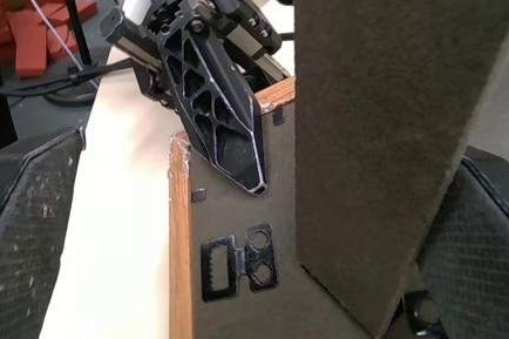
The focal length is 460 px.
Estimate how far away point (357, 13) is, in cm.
6.8
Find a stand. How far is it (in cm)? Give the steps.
Location: (406, 67)
Edge pixels: (294, 1), (485, 86)
Size in the image = √((485 − 294)² + (86 − 1)²) = 209 px
Actual size ≈ 3.1 cm
Distance from the camera = focal length × actual size ÷ size in the image = 460 × 3.1 ÷ 209 = 6.8 cm
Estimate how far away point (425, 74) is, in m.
0.064
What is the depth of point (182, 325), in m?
0.127
